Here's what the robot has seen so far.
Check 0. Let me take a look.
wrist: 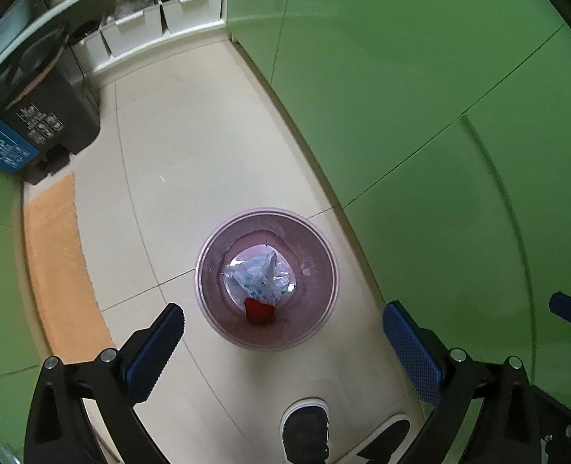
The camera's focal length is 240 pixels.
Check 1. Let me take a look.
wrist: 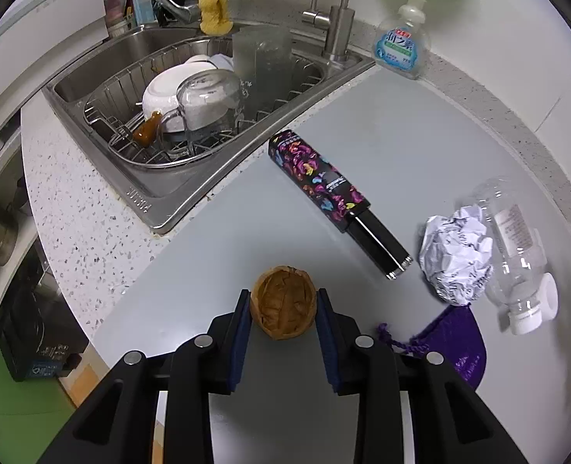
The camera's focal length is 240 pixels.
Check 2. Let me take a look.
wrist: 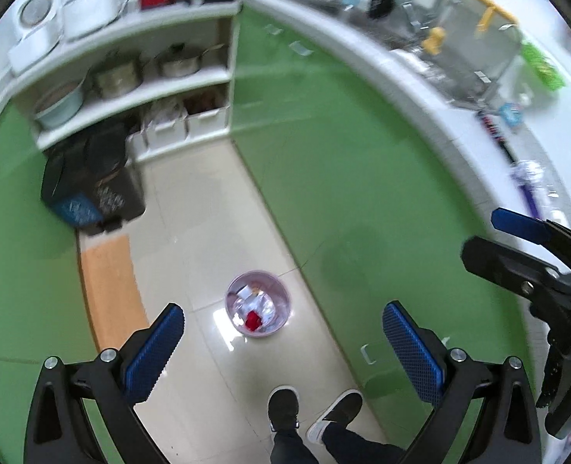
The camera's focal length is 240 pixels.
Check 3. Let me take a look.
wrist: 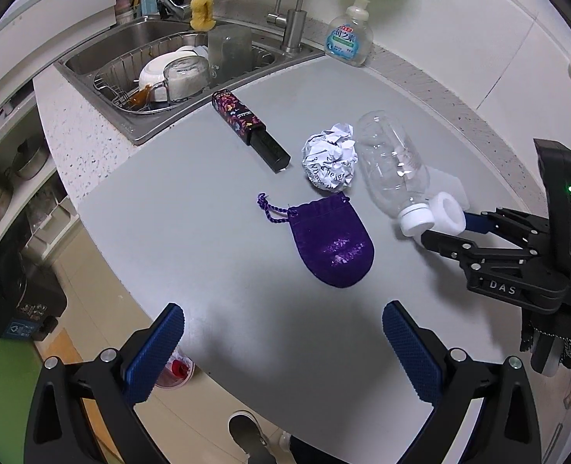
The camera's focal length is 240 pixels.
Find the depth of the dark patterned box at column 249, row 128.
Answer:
21.1cm
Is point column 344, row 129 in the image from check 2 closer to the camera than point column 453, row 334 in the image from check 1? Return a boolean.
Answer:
False
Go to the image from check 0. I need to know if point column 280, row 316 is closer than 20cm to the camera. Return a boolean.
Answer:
False
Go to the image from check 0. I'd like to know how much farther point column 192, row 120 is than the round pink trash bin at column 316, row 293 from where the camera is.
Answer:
17.9cm
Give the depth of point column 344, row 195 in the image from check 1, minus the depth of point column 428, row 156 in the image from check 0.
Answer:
-10.8cm
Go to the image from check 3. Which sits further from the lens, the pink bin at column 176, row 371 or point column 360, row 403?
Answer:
The pink bin at column 176, row 371
